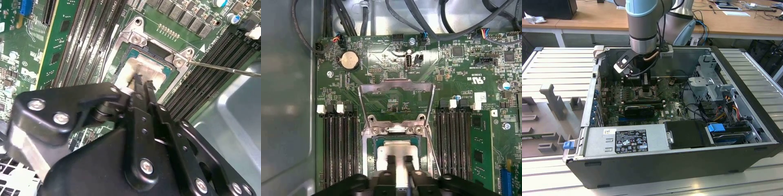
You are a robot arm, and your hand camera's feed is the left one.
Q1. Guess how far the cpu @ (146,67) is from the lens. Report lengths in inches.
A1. Depth: 6.1in.

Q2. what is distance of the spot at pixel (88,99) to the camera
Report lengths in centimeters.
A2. It's roughly 8.9cm from the lens.

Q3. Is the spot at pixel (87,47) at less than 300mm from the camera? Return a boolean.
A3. True

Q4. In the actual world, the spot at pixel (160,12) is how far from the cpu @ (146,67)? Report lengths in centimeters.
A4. Around 4.8cm.

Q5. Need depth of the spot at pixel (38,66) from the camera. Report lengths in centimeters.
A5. Depth: 16.4cm.

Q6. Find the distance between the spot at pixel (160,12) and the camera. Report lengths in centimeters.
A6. Around 13.4cm.

